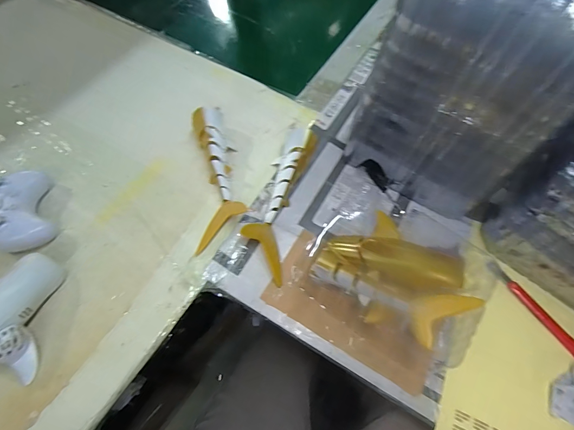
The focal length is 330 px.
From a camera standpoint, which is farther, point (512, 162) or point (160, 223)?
point (160, 223)

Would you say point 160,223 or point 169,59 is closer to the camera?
point 160,223

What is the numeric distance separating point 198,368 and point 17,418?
0.678 m

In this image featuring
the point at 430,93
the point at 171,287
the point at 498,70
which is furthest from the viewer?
the point at 171,287

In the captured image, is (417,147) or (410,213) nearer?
(417,147)

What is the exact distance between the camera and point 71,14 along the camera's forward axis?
2.144ft

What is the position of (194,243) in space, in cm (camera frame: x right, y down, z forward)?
(-12.0, 3.8, 41.9)

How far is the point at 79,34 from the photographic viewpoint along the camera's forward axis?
2.156 feet

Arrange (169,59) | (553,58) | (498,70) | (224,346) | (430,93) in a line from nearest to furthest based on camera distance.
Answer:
(553,58) < (498,70) < (430,93) < (169,59) < (224,346)

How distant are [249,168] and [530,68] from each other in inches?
13.37

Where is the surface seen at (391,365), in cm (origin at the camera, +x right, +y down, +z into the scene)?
(11.8, 17.2, 37.5)

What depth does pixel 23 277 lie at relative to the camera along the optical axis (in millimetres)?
363

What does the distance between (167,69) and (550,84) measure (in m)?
0.541

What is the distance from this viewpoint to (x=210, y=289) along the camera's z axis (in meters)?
0.404

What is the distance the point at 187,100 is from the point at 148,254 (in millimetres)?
309

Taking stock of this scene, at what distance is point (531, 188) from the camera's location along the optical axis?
1.206ft

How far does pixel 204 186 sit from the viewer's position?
1.523 feet

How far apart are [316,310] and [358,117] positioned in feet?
0.843

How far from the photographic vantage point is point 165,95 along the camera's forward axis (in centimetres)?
57.8

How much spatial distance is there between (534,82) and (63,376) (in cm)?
53.8

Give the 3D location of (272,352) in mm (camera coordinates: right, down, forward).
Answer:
(-27, 248, 587)

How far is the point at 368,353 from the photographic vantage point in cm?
38.1

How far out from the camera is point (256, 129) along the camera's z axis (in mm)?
520
